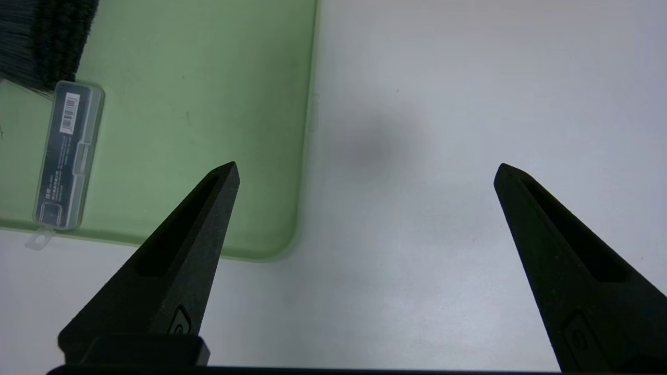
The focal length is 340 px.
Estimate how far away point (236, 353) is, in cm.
28.3
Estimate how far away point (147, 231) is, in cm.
29.2
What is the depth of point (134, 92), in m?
0.294
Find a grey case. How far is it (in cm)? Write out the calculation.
Pixel: (65, 155)
Opposite edges: (56, 229), (81, 83)
Span in pixels = sqrt((81 - 56)**2 + (229 - 83)**2) = 148 px
Actual span ~ 12.7 cm
Distance = focal length * actual span / span in pixels = 340 * 12.7 / 148 = 29.2 cm
